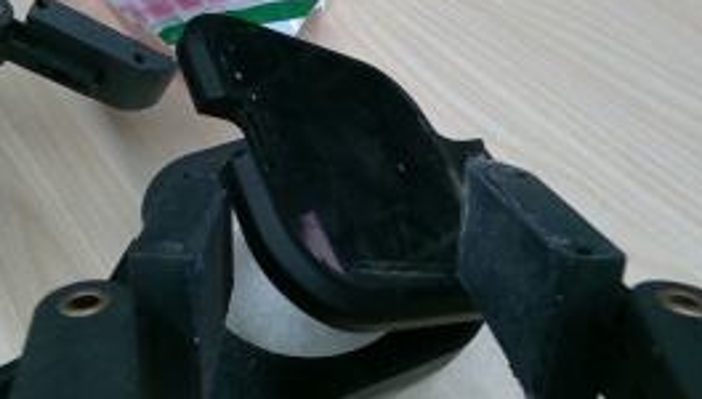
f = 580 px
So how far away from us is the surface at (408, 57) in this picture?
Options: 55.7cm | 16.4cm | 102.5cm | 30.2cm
30.2cm
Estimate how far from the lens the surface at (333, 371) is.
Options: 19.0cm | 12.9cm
12.9cm
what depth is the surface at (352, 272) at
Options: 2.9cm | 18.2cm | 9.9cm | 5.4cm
9.9cm
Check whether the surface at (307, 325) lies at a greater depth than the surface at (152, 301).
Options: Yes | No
Yes
